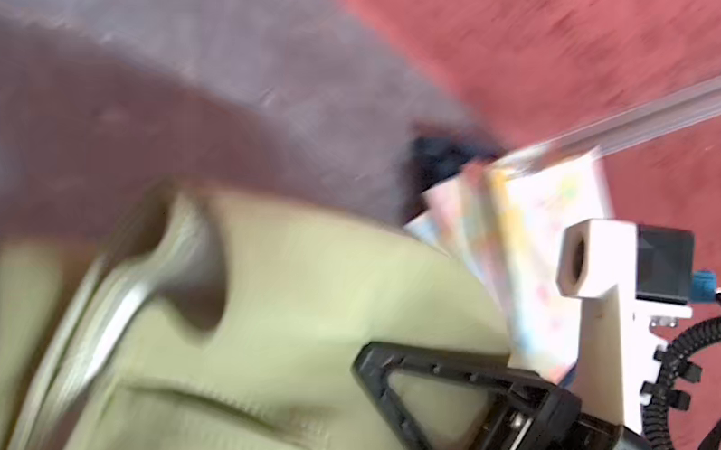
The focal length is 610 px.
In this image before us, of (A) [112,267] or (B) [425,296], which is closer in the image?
(A) [112,267]

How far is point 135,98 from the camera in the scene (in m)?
0.304

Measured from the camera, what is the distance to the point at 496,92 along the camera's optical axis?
709 mm

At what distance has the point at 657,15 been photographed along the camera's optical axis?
619 mm

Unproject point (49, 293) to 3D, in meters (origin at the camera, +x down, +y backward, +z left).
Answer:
(0.023, -0.206, 0.108)

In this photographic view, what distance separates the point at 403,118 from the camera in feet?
1.778

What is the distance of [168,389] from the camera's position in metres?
0.207

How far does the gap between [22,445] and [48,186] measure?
0.105 m

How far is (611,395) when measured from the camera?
23.8cm

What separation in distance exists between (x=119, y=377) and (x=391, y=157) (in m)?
0.338

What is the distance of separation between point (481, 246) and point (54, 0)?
0.340 metres

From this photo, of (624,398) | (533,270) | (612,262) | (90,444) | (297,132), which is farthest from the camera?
(533,270)

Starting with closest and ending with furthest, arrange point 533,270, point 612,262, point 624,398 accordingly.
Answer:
point 624,398
point 612,262
point 533,270

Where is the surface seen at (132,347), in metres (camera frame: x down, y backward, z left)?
(0.039, -0.200, 0.077)

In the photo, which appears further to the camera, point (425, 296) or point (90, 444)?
point (425, 296)

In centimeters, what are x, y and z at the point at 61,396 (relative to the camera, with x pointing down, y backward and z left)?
(5.3, -19.1, 9.8)

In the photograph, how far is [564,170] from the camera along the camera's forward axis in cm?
59.4

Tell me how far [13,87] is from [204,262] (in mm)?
118

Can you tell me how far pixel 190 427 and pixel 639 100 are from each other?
0.720 meters

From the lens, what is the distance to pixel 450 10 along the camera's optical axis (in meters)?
0.570

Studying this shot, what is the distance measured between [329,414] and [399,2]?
0.402 m

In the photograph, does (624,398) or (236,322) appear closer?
(236,322)

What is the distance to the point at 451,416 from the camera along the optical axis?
250mm
